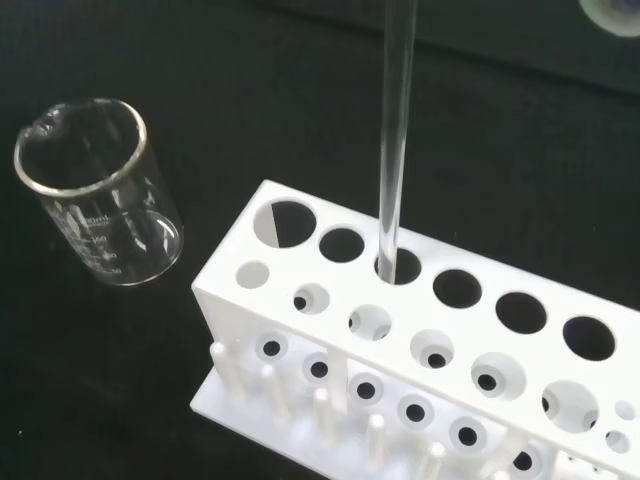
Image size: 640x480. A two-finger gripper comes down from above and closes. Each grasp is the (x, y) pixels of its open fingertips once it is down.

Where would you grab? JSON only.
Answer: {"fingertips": [[17, 208], [171, 144]]}

